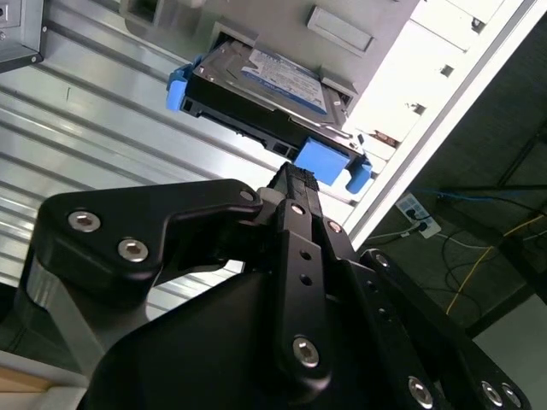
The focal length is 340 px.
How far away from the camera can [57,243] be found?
6.8 centimetres

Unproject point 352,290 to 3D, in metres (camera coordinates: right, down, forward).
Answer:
(0.022, 0.025, 0.094)

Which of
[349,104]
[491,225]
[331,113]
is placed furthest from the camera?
[491,225]

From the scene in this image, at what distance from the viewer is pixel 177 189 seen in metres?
0.10

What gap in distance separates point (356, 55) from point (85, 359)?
11.75 inches

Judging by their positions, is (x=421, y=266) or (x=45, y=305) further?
(x=421, y=266)

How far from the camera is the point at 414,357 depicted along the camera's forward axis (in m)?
0.08

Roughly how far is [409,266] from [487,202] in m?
0.42

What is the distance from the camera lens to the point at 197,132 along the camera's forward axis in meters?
0.35

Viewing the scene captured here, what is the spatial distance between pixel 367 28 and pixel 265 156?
0.15m

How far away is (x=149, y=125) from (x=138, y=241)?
0.982 ft

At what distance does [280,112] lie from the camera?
17.6cm

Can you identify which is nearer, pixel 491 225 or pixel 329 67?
pixel 329 67

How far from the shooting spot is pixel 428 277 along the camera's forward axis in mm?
1537

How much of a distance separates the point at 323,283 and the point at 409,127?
29.3 centimetres

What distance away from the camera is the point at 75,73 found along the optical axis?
319 mm

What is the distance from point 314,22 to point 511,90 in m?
1.12

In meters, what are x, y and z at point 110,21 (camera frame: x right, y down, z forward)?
(-0.142, -0.159, 0.295)

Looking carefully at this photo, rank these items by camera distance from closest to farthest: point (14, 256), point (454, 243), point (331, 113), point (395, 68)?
point (331, 113), point (395, 68), point (14, 256), point (454, 243)

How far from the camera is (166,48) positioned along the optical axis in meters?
0.30

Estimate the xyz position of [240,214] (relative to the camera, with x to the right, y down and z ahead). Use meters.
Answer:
(-0.010, 0.004, 0.109)

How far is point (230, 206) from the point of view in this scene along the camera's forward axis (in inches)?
4.15

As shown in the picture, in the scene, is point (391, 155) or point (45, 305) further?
point (391, 155)
